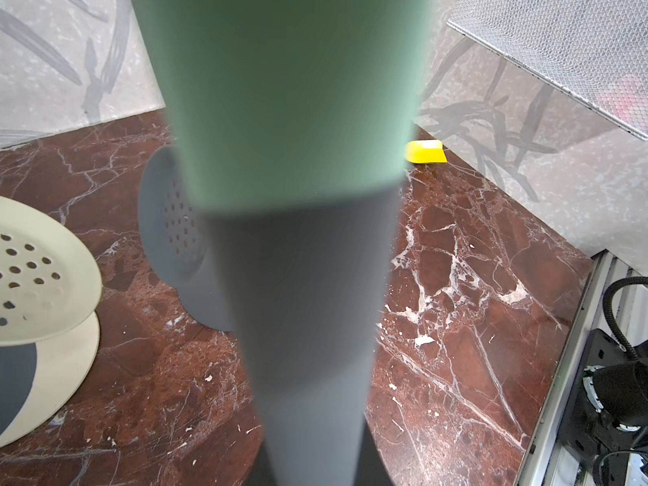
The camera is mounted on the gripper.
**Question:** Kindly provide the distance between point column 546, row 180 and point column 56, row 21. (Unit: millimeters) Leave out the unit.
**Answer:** 859

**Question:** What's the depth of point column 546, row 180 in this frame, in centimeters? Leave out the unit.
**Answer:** 56.9

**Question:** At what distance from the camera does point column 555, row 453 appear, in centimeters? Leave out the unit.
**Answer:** 31.8

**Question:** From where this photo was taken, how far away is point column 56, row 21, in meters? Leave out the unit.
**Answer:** 0.358

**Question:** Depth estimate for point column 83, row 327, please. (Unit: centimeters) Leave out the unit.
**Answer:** 27.7

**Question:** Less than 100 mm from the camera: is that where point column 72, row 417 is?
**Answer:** No.

